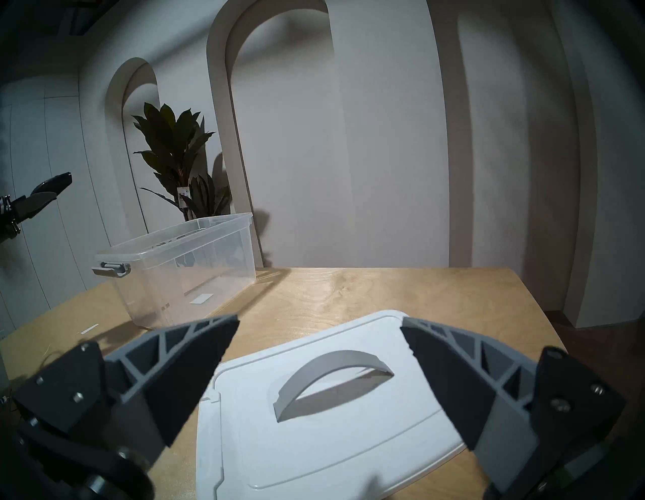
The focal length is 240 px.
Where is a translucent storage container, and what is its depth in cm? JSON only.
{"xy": [173, 275], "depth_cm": 37.5}
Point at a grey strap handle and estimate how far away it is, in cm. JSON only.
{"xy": [328, 363], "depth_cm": 22.7}
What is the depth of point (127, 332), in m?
0.434
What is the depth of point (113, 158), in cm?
192.5
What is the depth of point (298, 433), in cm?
20.3
